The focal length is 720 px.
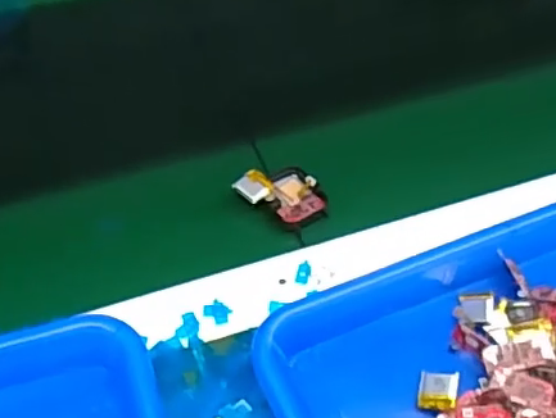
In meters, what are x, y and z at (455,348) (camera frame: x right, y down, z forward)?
(0.098, 0.077, 0.397)

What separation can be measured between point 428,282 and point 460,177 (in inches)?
13.44

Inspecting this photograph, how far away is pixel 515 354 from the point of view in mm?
378

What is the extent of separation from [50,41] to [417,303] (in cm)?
75.0

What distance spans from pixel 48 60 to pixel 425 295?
753 mm

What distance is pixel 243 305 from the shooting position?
0.414m

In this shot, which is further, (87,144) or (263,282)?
(87,144)

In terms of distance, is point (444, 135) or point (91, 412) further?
point (444, 135)

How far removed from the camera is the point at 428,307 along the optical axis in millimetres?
415

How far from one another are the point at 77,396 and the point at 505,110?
0.523 metres

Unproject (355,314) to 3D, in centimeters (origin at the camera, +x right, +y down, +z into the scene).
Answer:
(4.3, 6.0, 40.4)

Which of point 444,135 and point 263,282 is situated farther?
point 444,135

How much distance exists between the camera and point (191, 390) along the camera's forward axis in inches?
14.99

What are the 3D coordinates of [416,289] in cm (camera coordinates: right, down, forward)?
(8.0, 4.7, 41.6)

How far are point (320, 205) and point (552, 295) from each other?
145mm

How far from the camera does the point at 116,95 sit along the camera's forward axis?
3.460 ft

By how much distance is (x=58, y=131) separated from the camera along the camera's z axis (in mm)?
1028

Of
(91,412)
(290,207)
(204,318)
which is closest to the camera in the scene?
(91,412)

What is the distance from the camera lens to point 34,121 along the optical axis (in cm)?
100.8

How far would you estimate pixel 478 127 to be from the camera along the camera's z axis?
72.7cm

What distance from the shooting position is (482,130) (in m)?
0.726

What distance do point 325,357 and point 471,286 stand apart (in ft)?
0.315

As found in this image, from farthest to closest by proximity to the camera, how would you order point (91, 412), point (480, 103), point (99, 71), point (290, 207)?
point (99, 71)
point (480, 103)
point (290, 207)
point (91, 412)
